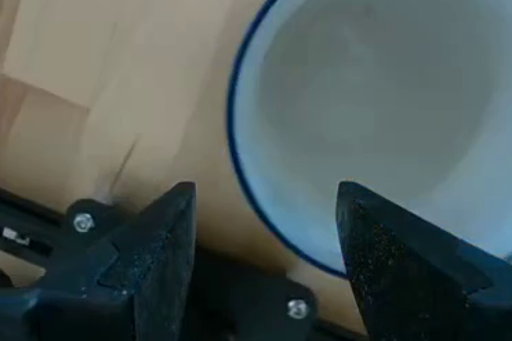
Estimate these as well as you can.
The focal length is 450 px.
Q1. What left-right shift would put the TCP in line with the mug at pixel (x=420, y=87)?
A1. 7.8 cm right.

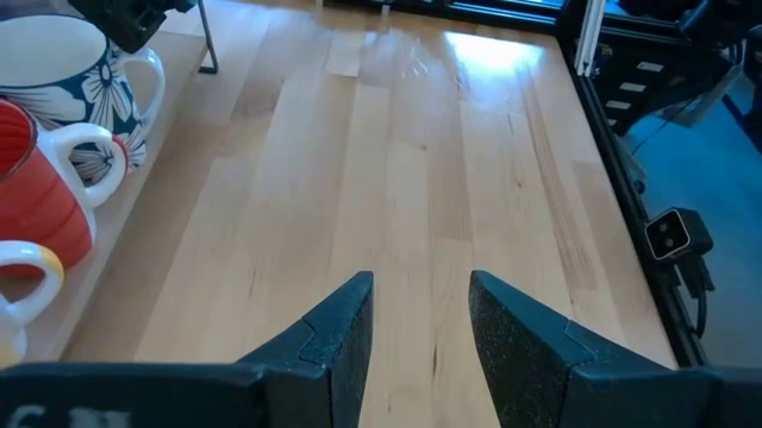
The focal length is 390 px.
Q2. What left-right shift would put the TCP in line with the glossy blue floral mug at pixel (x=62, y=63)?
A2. 22.6 cm left.

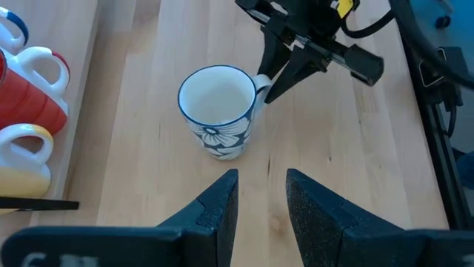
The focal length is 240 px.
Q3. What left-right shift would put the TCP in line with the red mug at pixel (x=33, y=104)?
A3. 23.8 cm left.

